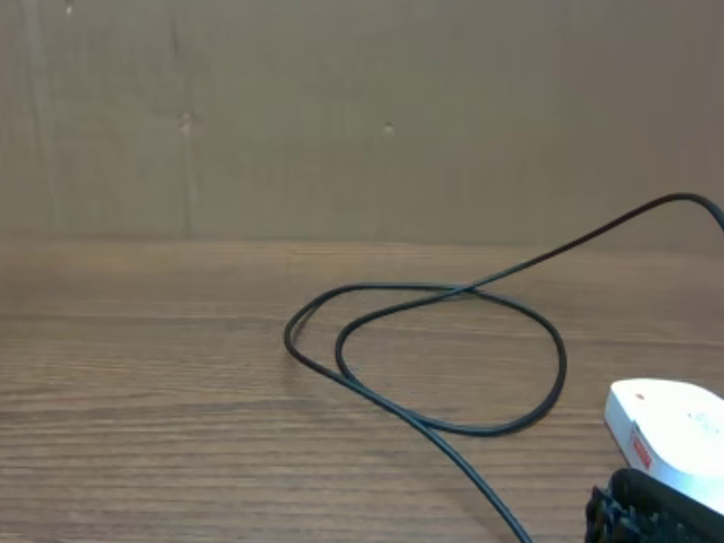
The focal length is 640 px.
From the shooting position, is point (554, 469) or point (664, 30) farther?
point (664, 30)

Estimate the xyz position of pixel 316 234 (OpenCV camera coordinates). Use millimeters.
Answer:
(-47, -37, 636)

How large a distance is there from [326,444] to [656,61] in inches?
17.19

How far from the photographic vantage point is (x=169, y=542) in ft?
0.998

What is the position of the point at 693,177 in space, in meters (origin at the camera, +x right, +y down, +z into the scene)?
(0.299, -0.086, 0.611)

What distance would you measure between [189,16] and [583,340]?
42.5 cm

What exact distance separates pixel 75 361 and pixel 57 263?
7.13 inches

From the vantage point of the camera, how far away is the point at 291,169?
60.9cm

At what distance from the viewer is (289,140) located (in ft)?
1.960

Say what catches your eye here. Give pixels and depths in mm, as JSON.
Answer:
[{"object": "socket", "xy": [693, 430], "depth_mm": 315}]

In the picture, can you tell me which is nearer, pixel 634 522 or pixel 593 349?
pixel 634 522

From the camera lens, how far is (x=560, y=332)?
0.495 meters

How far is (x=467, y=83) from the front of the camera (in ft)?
1.891

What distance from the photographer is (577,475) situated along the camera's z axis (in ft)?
1.184

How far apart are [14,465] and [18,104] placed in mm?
389

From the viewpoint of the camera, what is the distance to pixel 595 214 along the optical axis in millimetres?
627

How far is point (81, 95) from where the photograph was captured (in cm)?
58.0
